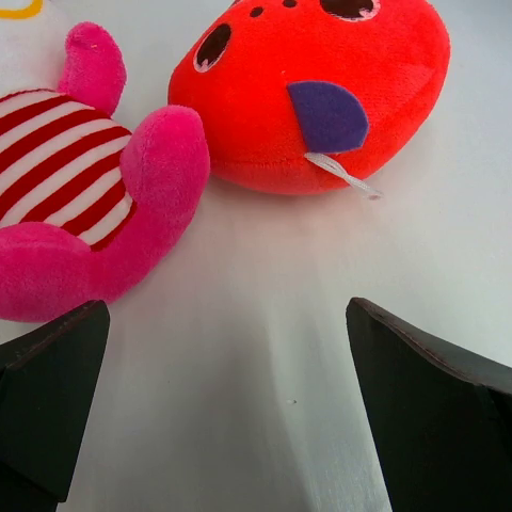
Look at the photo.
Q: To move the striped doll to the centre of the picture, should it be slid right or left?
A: right
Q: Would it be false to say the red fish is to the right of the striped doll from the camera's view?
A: no
